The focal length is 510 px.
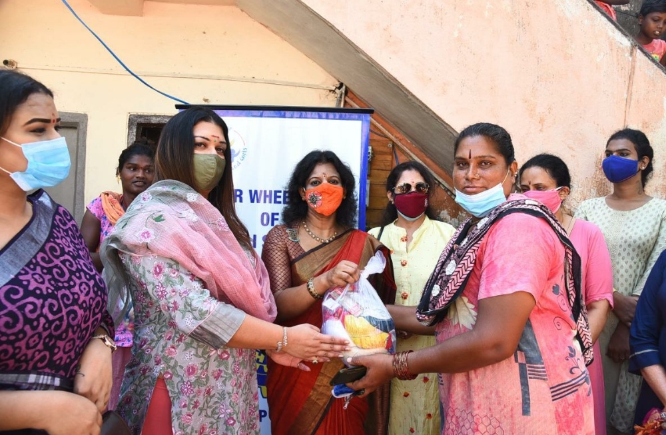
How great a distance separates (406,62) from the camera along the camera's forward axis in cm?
381

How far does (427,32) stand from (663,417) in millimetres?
2836

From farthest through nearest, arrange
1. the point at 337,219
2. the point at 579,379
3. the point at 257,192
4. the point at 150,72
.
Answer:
1. the point at 150,72
2. the point at 257,192
3. the point at 337,219
4. the point at 579,379

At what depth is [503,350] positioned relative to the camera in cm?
168

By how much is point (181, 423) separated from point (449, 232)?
7.11ft

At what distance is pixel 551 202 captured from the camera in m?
3.01

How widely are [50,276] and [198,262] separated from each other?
0.57 m

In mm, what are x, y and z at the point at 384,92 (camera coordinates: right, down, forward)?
(429, -1039, 4266)

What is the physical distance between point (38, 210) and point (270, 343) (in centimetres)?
97

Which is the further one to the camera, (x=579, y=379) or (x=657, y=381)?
(x=657, y=381)

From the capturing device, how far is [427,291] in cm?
202

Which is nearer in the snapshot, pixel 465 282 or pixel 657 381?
pixel 465 282

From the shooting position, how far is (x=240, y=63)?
192 inches

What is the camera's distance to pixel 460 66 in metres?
3.80

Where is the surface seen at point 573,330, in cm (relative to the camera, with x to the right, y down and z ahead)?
(87, 41, 185)

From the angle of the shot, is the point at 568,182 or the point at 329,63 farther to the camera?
the point at 329,63

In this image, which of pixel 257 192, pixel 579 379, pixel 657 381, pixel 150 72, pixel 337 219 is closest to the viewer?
pixel 579 379

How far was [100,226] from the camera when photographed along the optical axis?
3.71m

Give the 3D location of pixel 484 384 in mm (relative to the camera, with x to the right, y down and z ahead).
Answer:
(527, 582, 1788)

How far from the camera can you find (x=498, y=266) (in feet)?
5.55

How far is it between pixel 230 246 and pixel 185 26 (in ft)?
11.2

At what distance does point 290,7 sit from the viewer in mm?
4070

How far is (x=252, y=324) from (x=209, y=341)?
17 centimetres
